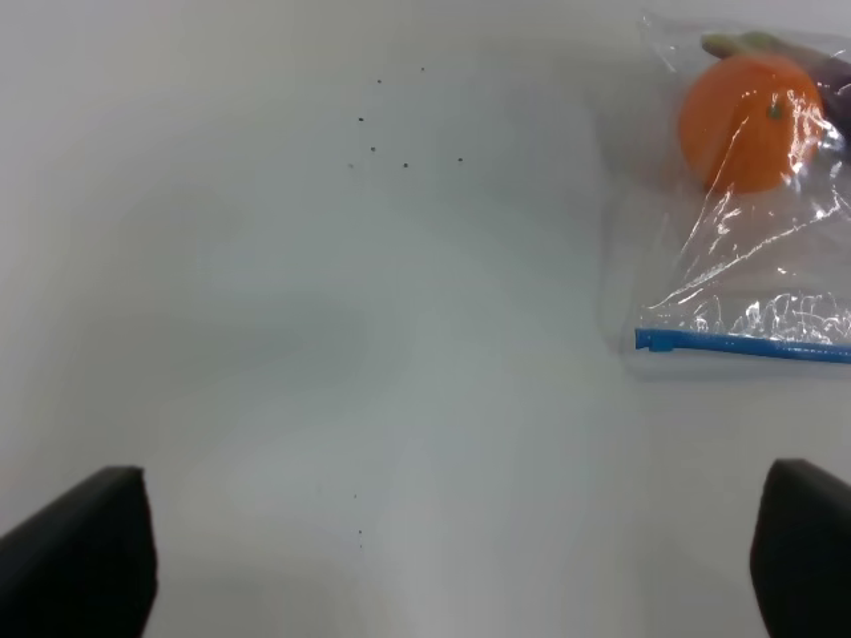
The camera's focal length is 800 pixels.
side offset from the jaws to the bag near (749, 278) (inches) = 7.3 to the right
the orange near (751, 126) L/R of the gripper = right
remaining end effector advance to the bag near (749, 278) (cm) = 34.9
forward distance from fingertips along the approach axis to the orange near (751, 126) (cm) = 37.9
